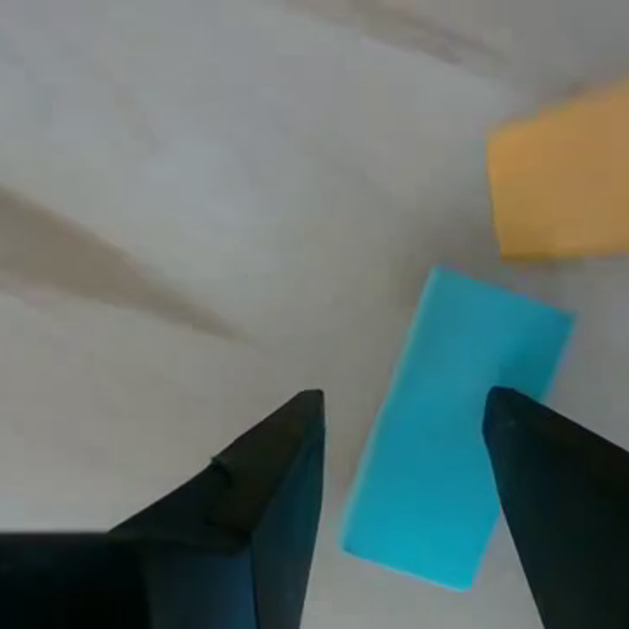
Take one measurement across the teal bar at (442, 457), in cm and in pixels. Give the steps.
True span ≈ 5.5 cm
Opposite edges: (401, 571), (504, 289)
Apparent span = sqrt((504 - 401)^2 + (571 - 289)^2) = 300 px
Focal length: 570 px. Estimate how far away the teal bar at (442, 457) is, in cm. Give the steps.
Depth = focal length * true span / apparent span = 570 * 5.5 / 300 = 10.4 cm
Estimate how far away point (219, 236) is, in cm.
12.7
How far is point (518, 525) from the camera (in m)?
0.09
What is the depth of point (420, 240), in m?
0.12
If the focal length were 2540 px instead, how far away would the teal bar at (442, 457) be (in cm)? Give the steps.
Depth = focal length * true span / apparent span = 2540 * 5.5 / 300 = 46.6 cm
